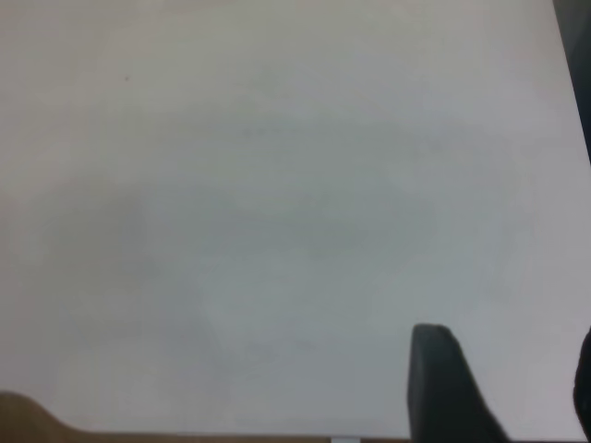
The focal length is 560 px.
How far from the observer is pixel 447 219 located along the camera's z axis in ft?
1.513

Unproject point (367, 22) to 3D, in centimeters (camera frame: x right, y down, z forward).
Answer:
(7.3, -19.5, 54.0)

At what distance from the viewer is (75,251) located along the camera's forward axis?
44.1 centimetres

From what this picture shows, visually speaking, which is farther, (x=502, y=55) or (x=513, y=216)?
(x=502, y=55)

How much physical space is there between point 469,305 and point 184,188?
24.6cm

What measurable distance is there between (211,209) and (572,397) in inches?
11.99

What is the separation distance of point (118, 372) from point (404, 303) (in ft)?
0.712

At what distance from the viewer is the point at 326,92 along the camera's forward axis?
0.507 metres

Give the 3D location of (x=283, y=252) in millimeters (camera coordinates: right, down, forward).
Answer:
(-5, 21, 446)

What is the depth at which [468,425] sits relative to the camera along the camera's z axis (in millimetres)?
86

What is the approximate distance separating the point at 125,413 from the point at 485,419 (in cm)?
35.4

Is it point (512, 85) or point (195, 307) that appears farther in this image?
point (512, 85)

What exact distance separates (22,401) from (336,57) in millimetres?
383

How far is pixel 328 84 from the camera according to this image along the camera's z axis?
0.510 m

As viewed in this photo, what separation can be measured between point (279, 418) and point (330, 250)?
133 mm

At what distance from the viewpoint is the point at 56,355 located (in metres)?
0.409

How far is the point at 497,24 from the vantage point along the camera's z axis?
544 millimetres

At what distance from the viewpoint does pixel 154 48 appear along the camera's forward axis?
0.520 m

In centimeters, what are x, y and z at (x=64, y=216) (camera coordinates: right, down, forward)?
(-18.1, -0.8, 45.2)

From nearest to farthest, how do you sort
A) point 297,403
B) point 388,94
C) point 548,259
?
1. point 297,403
2. point 548,259
3. point 388,94

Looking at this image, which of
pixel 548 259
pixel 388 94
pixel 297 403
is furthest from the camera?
pixel 388 94

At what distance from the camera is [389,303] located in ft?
1.417
